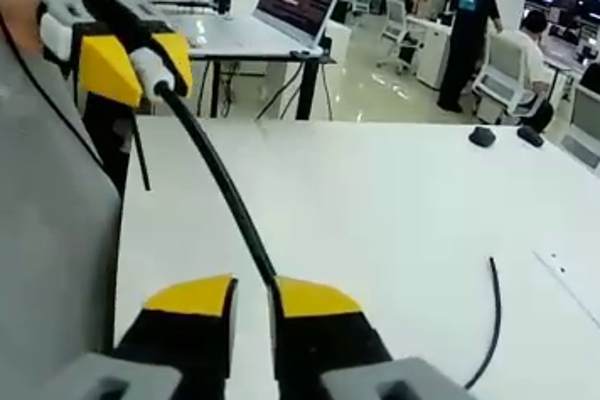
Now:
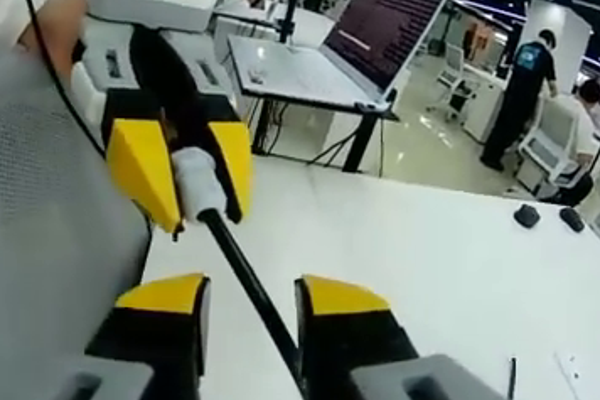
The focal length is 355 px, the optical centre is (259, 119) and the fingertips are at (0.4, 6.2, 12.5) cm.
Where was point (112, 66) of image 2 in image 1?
[72, 11]
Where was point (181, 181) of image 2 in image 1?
[139, 69]
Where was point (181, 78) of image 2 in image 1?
[125, 14]
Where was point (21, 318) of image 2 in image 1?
[12, 292]
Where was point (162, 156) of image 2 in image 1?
[123, 55]
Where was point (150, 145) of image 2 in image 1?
[113, 49]
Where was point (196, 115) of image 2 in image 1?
[141, 33]
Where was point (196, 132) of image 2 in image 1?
[144, 42]
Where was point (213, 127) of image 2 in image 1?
[156, 37]
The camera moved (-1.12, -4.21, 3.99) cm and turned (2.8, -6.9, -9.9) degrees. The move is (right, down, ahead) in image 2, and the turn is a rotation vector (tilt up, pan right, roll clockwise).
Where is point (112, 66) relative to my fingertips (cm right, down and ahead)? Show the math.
In image 1: (72, 11)
Lens distortion: too large to triangulate
Estimated depth ~ 16.4 cm
Right of the camera ~ -7.3 cm
Down from the camera ~ -2.6 cm
Offset = (right, down, depth) - fingertips = (-7.3, -2.6, 16.4) - (0.4, 6.2, 12.5) = (-7.7, -8.8, 3.9) cm
Between the fingers? no
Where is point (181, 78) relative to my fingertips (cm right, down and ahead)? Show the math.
In image 1: (125, 14)
Lens distortion: too large to triangulate
Estimated depth ~ 19.0 cm
Right of the camera = (x - centre x) * depth / focal length = (181 - 259) * 19.0 / 355 = -4.2 cm
Down from the camera = (y - centre y) * depth / focal length = (78 - 119) * 19.0 / 355 = -2.2 cm
Offset = (right, down, depth) - fingertips = (-4.2, -2.2, 19.0) - (0.4, 6.2, 12.5) = (-4.6, -8.4, 6.5) cm
Between the fingers? no
